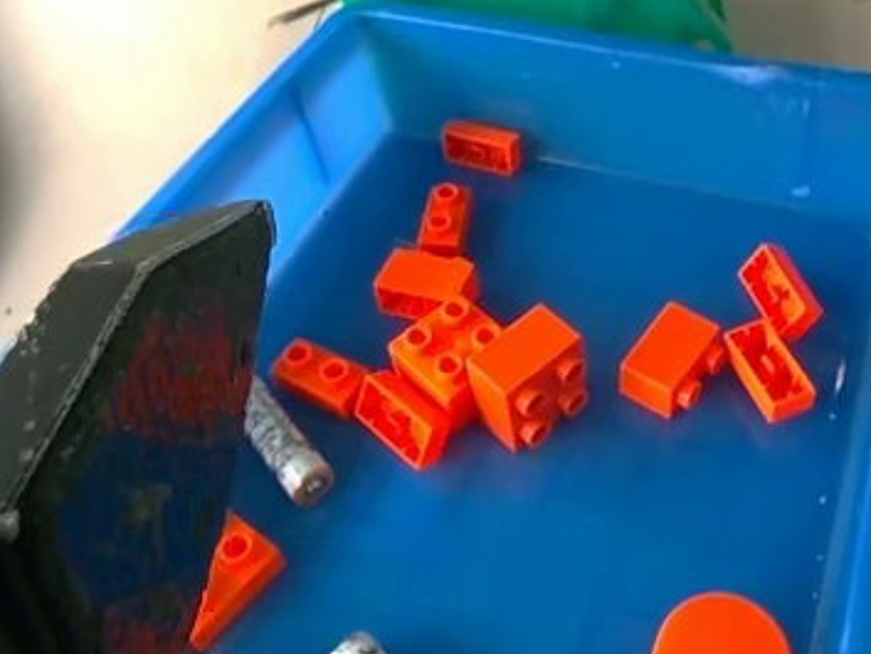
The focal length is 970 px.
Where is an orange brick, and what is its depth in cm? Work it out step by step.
Pixel: (526, 373)
Opposite edges: (481, 419), (581, 338)
Apparent size = √((581 - 481)² + (419 - 338)²) = 129 px
True size ≈ 3.7 cm
Depth = focal length × true size / apparent size = 970 × 3.7 / 129 = 27.8 cm
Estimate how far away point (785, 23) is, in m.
0.43
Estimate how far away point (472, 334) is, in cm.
28.4
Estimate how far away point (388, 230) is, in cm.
34.5
